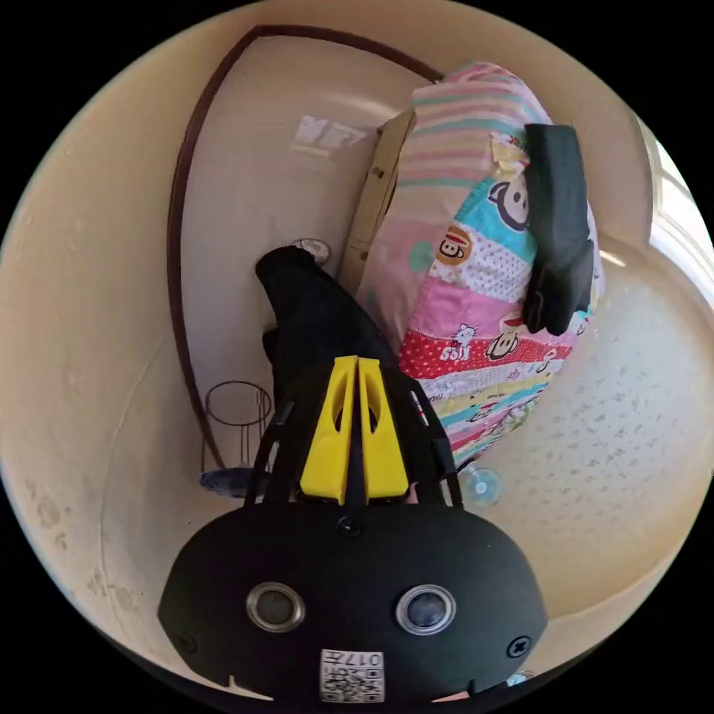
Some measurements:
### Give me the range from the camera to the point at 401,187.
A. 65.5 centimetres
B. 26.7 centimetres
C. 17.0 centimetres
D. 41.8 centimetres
B

